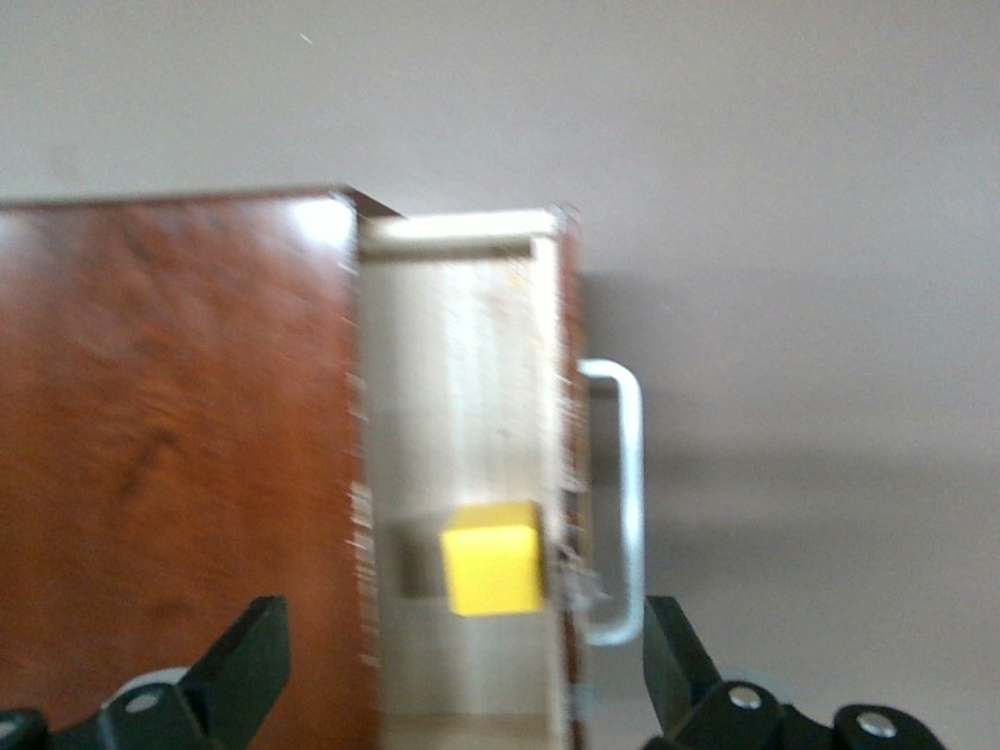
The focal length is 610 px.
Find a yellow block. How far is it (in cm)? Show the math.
Location: (491, 542)
Edges: (487, 505), (497, 613)
Apparent size = √((497 − 487)² + (613 − 505)²) = 108 px
Physical size ≈ 5.9 cm
Depth = focal length × physical size ÷ apparent size = 610 × 5.9 ÷ 108 = 33.3 cm
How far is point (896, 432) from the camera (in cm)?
46.1
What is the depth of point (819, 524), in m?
0.476
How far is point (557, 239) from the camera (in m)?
0.286
